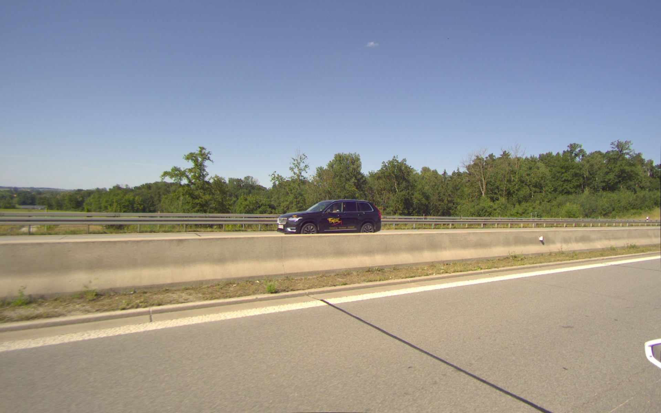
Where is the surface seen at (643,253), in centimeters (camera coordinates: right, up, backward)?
(1169, -160, -1275)

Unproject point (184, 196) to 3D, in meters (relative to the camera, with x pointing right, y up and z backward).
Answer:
(-27.28, 2.25, -62.20)

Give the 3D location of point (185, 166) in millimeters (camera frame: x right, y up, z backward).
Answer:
(-27778, 7671, -63809)

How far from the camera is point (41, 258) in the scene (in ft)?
16.7

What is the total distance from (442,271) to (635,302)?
3.46 metres

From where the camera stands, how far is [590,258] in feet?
36.9

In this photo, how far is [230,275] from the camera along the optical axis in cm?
636

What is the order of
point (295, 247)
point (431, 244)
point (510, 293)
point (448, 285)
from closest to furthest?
point (510, 293)
point (448, 285)
point (295, 247)
point (431, 244)

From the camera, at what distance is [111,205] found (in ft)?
152

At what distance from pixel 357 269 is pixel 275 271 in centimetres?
197

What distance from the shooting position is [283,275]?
6.88 meters

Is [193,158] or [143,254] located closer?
[143,254]

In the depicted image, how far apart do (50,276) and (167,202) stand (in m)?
55.4

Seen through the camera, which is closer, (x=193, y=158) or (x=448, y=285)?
(x=448, y=285)

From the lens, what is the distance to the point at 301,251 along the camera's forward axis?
23.9 feet

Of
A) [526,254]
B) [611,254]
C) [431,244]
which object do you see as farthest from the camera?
[611,254]

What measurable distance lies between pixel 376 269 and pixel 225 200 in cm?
6470

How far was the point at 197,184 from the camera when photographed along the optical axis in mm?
63351

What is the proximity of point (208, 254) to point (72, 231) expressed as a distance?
12.7m

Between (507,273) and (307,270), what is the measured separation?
189 inches

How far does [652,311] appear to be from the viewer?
519 cm

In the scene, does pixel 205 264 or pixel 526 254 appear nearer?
pixel 205 264

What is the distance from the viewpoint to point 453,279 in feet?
24.4
